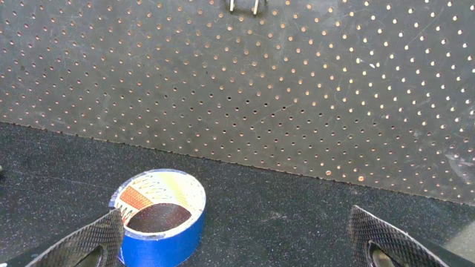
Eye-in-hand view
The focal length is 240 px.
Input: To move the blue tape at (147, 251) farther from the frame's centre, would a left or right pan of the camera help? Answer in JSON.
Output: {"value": "right"}
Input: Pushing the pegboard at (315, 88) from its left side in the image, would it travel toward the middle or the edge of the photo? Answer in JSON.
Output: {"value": "the edge"}
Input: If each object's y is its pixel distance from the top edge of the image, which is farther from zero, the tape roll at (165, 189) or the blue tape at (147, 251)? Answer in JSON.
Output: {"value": "the blue tape"}
